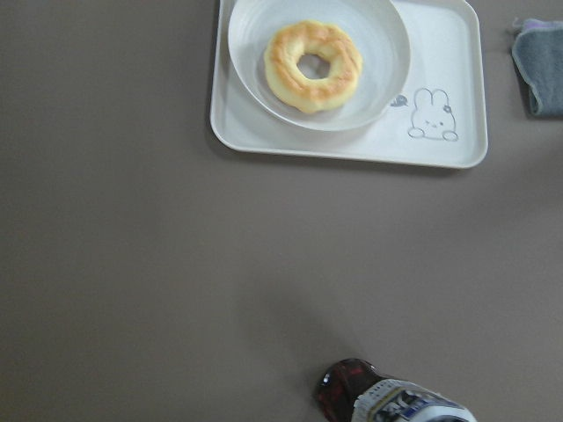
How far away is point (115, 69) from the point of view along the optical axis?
16.37 inches

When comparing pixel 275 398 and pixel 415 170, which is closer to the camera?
pixel 275 398

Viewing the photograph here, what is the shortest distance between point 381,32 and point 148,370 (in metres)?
0.430

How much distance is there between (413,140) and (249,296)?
0.246 m

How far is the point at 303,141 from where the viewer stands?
0.430 metres

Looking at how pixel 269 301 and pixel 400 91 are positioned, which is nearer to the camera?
pixel 269 301

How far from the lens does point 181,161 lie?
0.408 metres

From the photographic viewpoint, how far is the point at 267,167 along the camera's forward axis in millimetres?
421

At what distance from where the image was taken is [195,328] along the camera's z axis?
380mm

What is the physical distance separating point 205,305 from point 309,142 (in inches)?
7.70

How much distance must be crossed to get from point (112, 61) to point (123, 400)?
0.327m

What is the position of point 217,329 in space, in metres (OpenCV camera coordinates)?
(-0.060, 0.108, 0.383)

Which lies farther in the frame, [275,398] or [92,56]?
[92,56]

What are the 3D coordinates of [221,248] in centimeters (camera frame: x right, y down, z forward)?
(-5.9, 3.4, 39.8)

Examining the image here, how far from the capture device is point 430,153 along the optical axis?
45.2 cm

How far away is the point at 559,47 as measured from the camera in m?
0.503

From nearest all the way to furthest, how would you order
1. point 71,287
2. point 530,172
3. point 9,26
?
point 71,287, point 9,26, point 530,172

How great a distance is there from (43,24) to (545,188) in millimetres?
570

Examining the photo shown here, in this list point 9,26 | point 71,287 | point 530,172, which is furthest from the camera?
point 530,172

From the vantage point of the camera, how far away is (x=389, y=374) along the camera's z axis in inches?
15.71

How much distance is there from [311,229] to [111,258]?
0.636 ft

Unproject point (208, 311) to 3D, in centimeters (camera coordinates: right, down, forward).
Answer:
(-6.9, 9.2, 38.4)

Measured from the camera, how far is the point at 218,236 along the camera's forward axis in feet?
1.311
